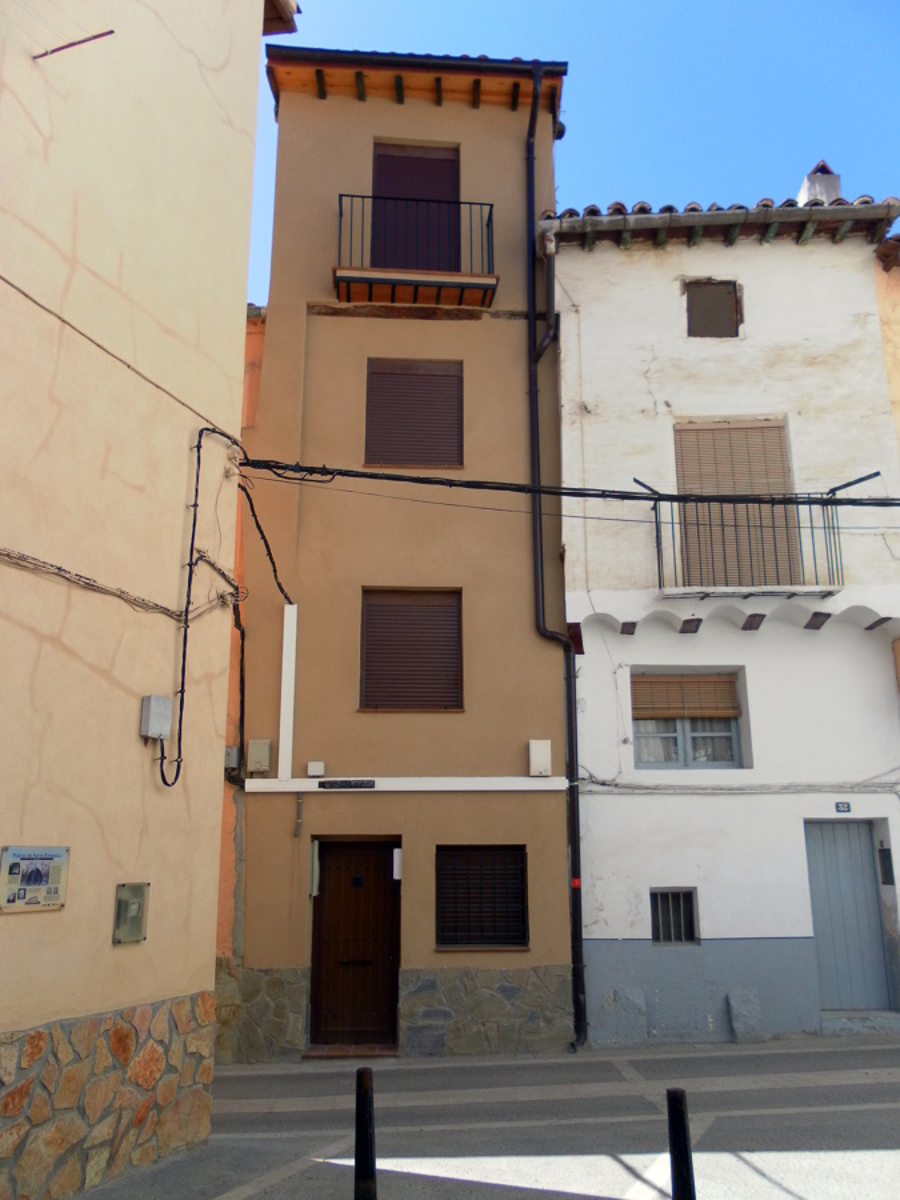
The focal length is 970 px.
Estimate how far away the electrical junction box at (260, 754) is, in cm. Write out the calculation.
Endpoints: (259, 738), (259, 775)
True size ≈ 38.1 cm
Size in the image = 775 - 738 = 37 px
Depth = focal length * true size / size in the image = 970 * 38.1 / 37 = 998.8 cm
